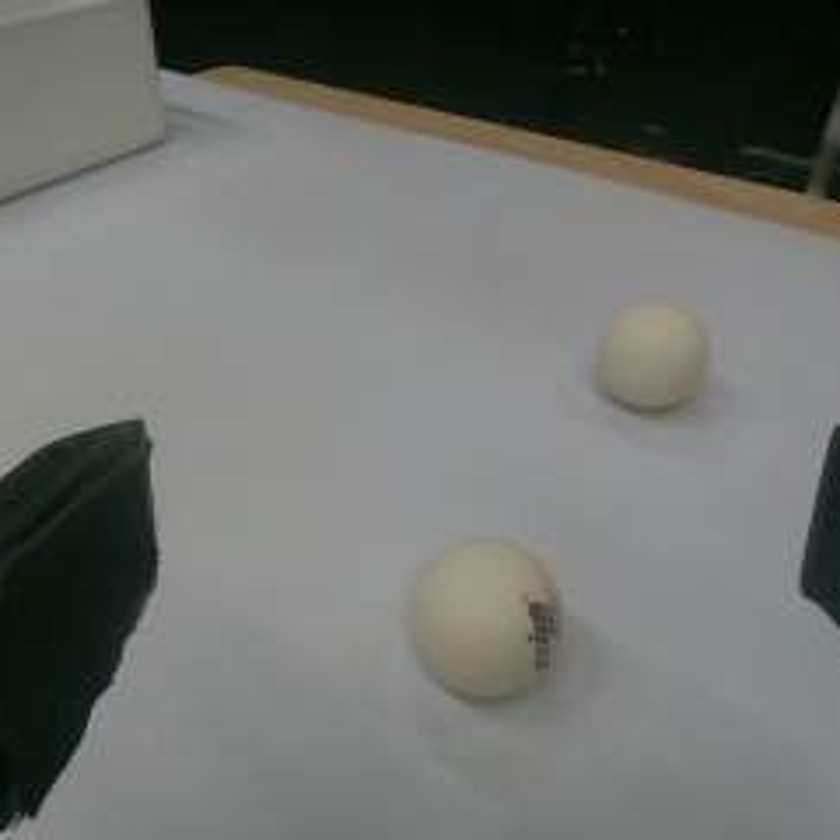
**Judging by the image, how wide do you think the smaller ball near (652,351) is? Use centimetres.**
approximately 3.8 centimeters

